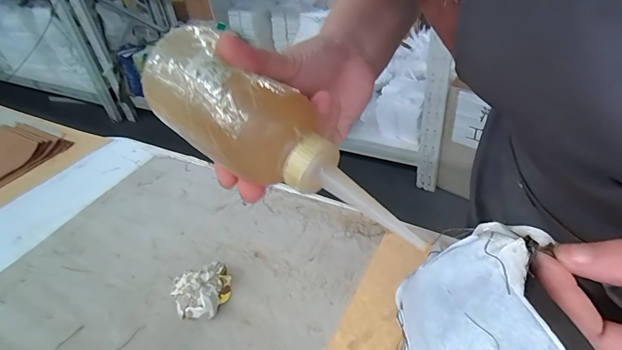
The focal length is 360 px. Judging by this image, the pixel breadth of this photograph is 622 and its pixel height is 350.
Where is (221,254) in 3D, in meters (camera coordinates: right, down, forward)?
(-0.106, 0.094, 0.427)

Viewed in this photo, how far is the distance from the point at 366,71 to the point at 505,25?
0.095 metres

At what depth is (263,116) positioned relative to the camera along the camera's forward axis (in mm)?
178

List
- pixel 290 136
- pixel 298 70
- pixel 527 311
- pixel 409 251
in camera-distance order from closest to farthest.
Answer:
pixel 527 311 < pixel 290 136 < pixel 298 70 < pixel 409 251

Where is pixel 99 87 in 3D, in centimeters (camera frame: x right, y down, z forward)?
(-138.0, -57.1, 236.0)

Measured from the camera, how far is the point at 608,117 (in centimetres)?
17.8

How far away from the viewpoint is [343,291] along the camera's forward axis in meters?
0.373

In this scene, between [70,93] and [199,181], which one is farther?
[70,93]

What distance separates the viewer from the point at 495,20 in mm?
201

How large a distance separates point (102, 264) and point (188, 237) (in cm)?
10.1

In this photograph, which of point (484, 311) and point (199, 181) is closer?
point (484, 311)

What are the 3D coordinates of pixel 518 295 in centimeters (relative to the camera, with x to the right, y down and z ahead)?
(8.5, 4.9, 14.7)

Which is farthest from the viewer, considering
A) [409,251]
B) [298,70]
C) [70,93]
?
[70,93]

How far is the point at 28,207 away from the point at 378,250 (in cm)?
51.1

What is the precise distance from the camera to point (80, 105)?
7.254 feet

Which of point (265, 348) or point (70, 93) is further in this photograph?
point (70, 93)

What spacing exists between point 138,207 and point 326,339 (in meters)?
0.317

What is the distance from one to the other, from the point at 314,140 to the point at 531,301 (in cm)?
11.5

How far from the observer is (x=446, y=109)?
1.339m

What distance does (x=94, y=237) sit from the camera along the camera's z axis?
1.525ft

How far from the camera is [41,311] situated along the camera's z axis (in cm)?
38.9

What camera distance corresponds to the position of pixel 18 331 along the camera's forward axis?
37.3 centimetres

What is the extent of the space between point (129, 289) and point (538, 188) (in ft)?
1.384
